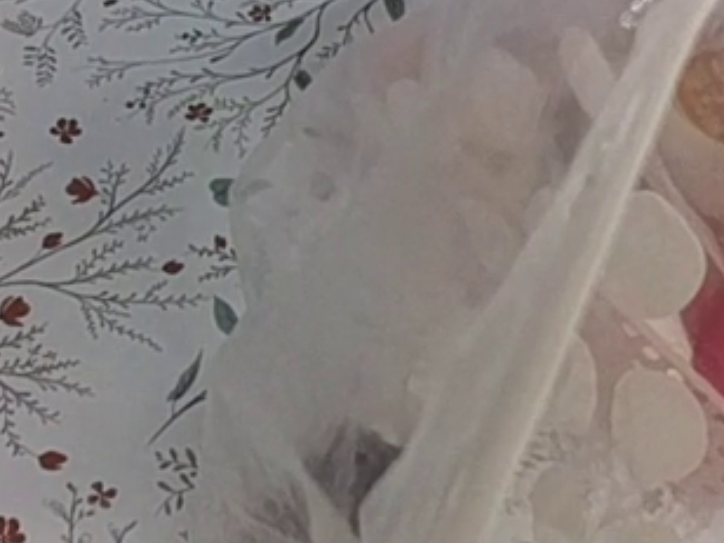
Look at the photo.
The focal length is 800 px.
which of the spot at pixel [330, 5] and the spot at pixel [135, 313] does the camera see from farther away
the spot at pixel [330, 5]

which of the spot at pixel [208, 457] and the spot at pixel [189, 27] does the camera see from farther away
the spot at pixel [189, 27]

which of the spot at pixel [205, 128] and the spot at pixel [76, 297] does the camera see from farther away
the spot at pixel [205, 128]

